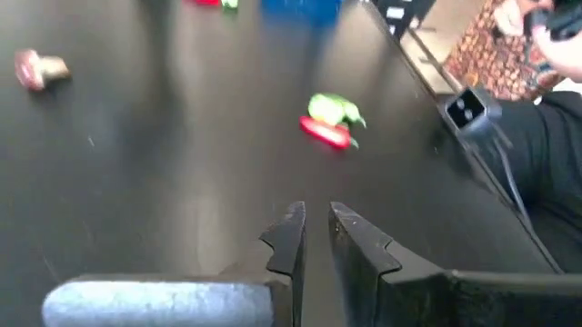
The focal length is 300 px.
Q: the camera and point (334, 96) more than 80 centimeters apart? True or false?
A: false
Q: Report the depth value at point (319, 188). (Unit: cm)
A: Point (319, 188) is at a depth of 27.1 centimeters.
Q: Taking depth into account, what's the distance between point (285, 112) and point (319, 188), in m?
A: The direct distance between point (285, 112) and point (319, 188) works out to 0.097 meters.
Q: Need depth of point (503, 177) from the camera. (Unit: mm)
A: From where the picture was taken, point (503, 177) is about 339 millimeters away.
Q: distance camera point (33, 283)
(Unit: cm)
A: Relative to the camera, point (33, 283) sits at a depth of 17.8 centimeters.
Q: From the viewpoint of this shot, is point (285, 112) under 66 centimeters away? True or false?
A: true
